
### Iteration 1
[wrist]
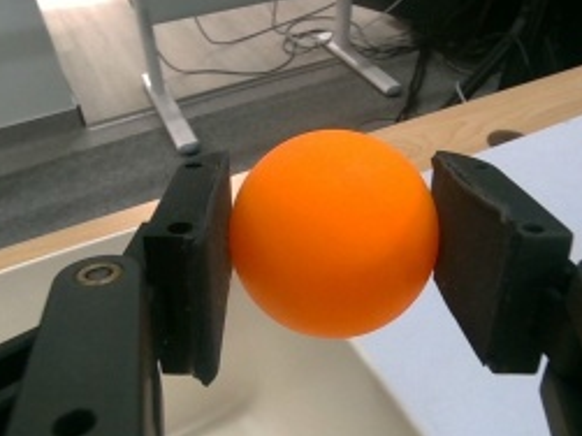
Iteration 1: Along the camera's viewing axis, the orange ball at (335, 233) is 10 centimeters out.

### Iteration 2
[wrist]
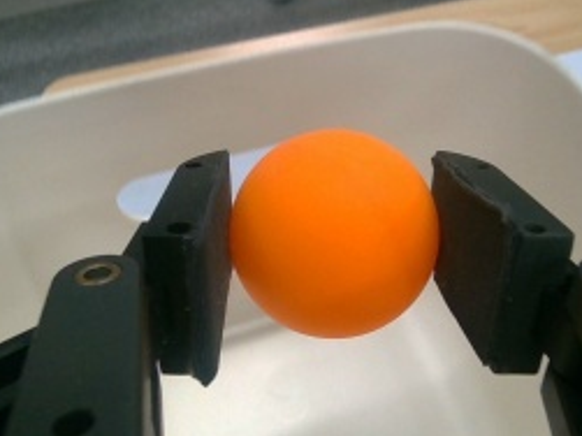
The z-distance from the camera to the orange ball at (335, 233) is 10 centimeters.

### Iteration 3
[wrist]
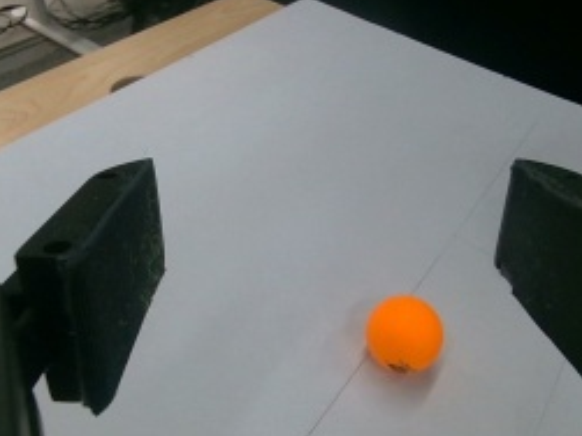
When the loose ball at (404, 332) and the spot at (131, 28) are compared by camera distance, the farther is the spot at (131, 28).
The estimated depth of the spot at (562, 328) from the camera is 9 centimeters.
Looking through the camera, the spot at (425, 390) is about 26 centimeters away.
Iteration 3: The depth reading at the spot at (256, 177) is 37 centimeters.
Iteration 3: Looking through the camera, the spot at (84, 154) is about 37 centimeters away.
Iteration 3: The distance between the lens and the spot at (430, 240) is 34 centimeters.
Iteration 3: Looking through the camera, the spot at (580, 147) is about 44 centimeters away.
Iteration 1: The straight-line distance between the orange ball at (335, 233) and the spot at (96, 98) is 198 centimeters.
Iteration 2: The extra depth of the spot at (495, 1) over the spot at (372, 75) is 27 centimeters.
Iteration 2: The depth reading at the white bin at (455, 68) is 16 centimeters.
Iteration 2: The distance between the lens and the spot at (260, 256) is 10 centimeters.
